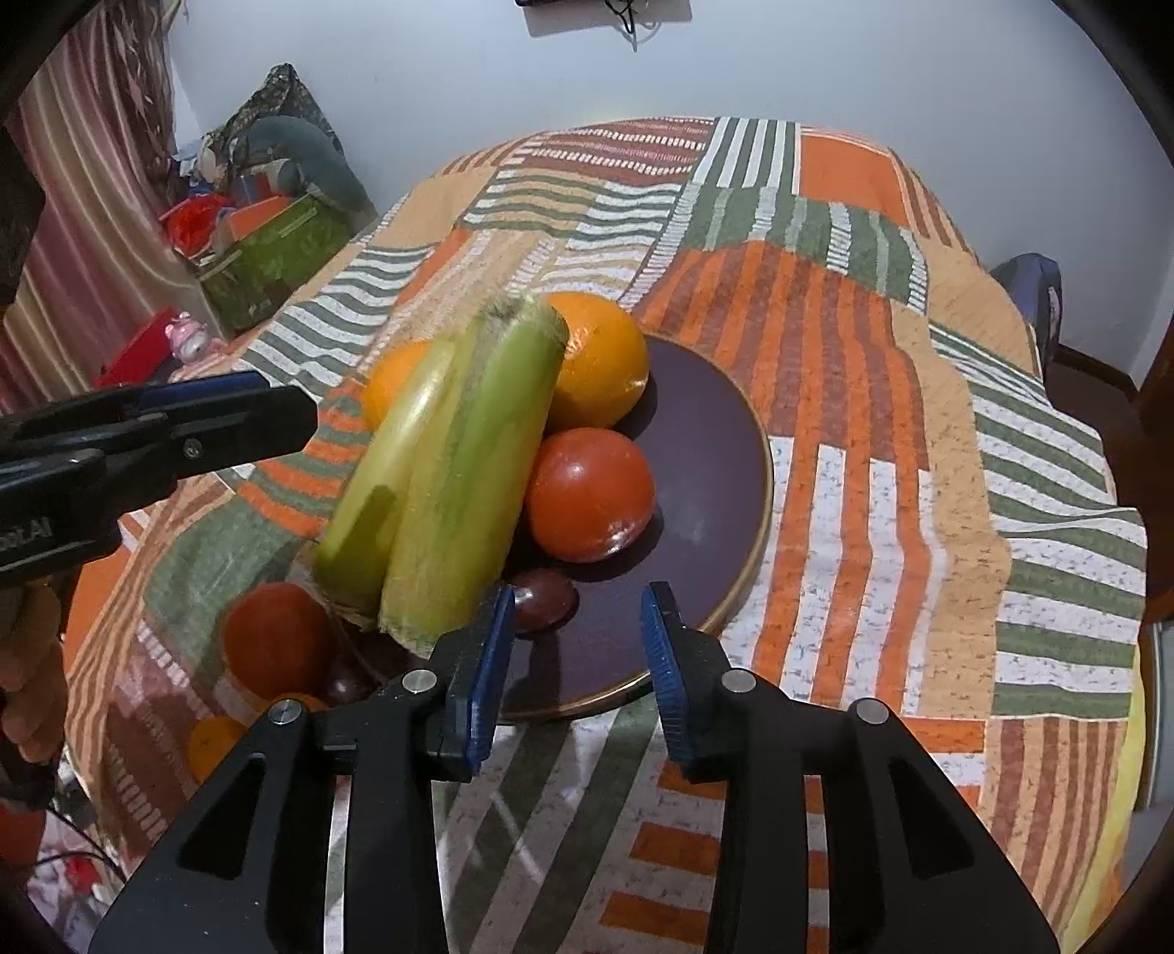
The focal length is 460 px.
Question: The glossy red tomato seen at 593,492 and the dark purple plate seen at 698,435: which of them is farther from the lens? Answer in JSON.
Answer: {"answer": "dark purple plate"}

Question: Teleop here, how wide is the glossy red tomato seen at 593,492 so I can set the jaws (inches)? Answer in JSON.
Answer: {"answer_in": 1.6}

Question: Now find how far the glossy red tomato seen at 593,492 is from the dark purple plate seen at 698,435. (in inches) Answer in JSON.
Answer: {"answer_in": 2.4}

